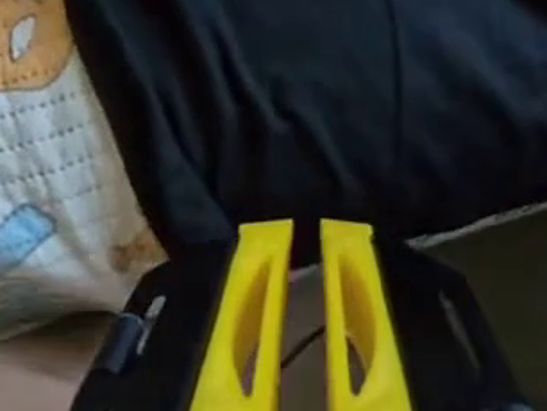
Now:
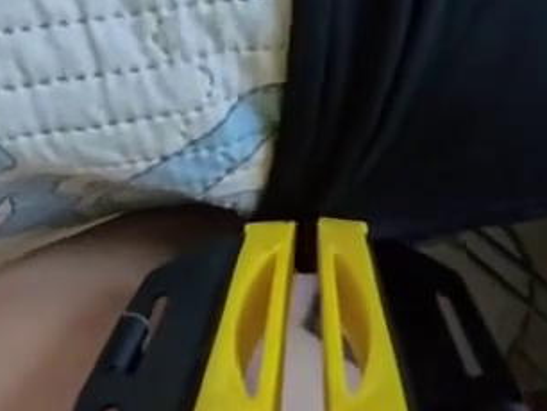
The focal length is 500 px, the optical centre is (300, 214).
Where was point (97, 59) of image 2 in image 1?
out of view
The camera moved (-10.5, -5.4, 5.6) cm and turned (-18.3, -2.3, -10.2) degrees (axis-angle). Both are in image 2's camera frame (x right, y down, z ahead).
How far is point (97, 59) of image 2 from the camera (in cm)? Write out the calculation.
Match in image 1: out of view, so can't triangulate
Estimated depth ≈ 12.5 cm
